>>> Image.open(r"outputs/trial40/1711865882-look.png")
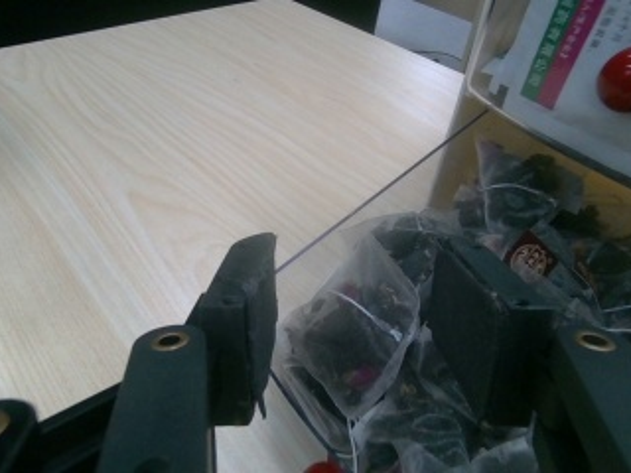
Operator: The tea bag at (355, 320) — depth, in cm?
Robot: 13.9 centimeters
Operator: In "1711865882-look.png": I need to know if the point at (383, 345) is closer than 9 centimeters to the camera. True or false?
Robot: false
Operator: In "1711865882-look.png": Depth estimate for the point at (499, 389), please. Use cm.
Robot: 7.4 centimeters
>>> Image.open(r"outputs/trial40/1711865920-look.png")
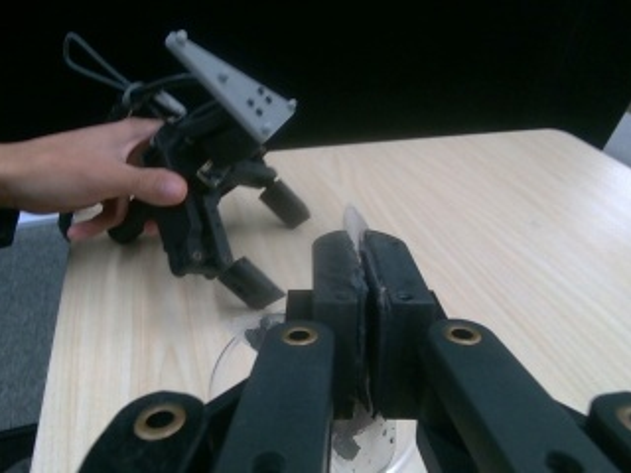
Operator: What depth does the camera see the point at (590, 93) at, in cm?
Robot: 109.1 centimeters
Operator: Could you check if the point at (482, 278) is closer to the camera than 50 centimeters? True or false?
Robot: true
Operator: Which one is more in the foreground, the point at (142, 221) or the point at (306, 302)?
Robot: the point at (306, 302)
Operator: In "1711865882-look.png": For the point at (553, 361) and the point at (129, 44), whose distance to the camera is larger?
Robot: the point at (129, 44)
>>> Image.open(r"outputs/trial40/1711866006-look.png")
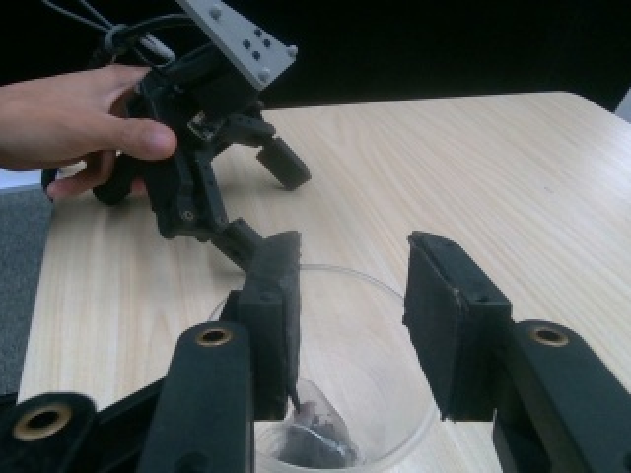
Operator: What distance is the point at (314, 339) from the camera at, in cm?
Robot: 23.8 centimeters
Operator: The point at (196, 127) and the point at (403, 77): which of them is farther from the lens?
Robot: the point at (403, 77)
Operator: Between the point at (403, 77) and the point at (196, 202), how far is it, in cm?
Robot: 74.1 centimeters
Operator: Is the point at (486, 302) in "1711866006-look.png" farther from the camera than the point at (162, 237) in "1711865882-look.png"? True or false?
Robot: false
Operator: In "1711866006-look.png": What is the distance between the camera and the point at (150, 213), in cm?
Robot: 30.7 centimeters
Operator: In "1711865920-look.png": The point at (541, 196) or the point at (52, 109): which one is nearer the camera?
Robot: the point at (541, 196)
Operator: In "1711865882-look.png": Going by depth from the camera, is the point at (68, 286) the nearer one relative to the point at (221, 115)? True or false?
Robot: true
